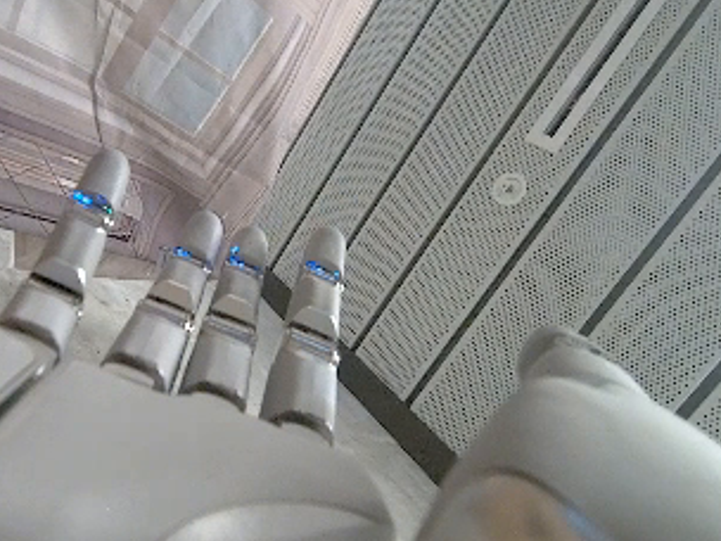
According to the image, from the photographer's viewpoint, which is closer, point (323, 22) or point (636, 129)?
point (323, 22)

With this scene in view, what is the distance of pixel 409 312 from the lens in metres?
1.41

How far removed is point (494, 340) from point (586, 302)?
0.19 m

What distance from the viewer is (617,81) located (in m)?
1.31

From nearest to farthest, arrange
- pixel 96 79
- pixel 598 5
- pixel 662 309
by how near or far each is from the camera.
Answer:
pixel 96 79 → pixel 662 309 → pixel 598 5

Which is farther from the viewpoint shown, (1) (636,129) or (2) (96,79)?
(1) (636,129)

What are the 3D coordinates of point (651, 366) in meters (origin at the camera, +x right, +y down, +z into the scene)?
(0.528, 0.171, 1.163)

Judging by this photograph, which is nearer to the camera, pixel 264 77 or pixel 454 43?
pixel 264 77

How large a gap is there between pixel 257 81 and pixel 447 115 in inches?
35.57

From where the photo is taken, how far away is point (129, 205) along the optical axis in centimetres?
69.7

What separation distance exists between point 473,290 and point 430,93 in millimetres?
529

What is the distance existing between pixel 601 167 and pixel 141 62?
102.2cm

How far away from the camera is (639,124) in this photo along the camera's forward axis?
1270 mm

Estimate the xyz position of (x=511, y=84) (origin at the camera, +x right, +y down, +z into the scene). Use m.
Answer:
(0.346, -0.422, 1.430)

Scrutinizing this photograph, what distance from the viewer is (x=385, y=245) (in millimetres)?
1488

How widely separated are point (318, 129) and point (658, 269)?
95.4 centimetres

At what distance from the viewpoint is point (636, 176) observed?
1251 mm

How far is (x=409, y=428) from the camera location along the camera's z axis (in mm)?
1312

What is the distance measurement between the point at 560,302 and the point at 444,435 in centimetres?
36.9

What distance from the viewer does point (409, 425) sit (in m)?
1.31

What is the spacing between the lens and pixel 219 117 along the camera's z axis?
0.68m

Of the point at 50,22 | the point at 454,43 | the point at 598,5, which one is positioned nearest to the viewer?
the point at 50,22

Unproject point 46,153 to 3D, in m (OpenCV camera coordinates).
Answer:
(-0.381, -0.133, 0.574)
